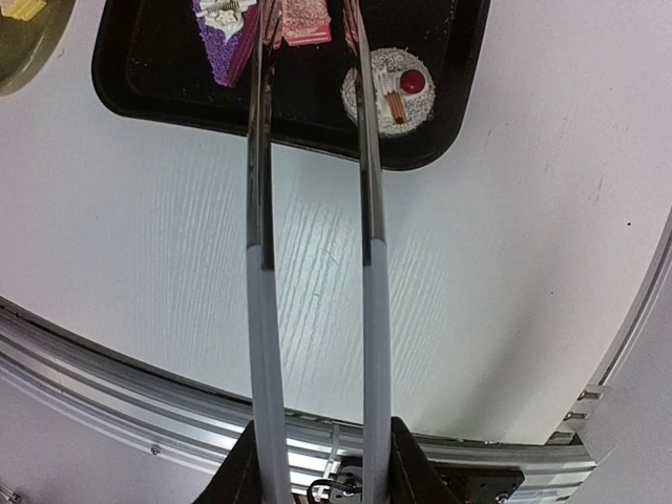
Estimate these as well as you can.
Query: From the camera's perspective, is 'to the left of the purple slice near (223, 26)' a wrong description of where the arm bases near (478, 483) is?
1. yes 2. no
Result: 1.
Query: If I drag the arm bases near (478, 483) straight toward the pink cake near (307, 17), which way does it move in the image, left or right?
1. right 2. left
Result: 2.
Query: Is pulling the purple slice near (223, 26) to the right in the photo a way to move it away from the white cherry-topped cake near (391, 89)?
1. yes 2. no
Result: 2.
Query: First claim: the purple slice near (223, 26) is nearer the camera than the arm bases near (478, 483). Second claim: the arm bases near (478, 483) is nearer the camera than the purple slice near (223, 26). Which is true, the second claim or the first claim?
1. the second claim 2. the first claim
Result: 2.
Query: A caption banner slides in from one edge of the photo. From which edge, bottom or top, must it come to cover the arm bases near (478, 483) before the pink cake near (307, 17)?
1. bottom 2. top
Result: 1.
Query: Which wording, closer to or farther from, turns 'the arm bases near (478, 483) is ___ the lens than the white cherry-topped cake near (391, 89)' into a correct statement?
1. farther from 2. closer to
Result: 1.
